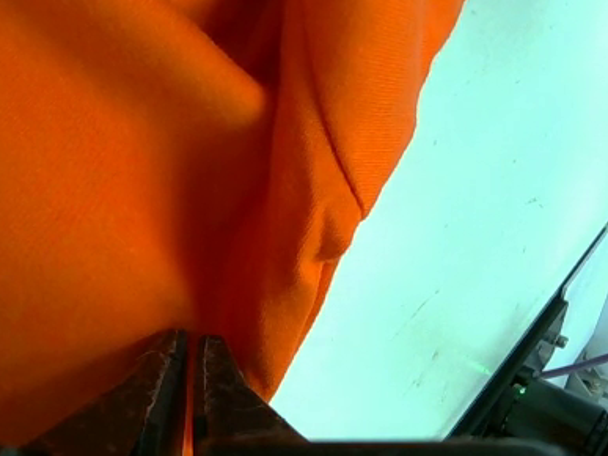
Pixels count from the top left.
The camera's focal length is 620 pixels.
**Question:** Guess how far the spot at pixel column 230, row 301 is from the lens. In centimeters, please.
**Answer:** 14.3 cm

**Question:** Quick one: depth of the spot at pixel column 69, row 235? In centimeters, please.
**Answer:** 10.9 cm

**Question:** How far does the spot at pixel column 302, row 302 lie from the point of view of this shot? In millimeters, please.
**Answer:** 143 mm

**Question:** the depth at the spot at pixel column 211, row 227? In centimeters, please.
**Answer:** 13.8 cm

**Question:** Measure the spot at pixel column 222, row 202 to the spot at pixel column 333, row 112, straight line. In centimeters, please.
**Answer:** 3.0 cm

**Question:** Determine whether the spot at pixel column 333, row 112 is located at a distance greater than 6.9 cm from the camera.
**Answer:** Yes

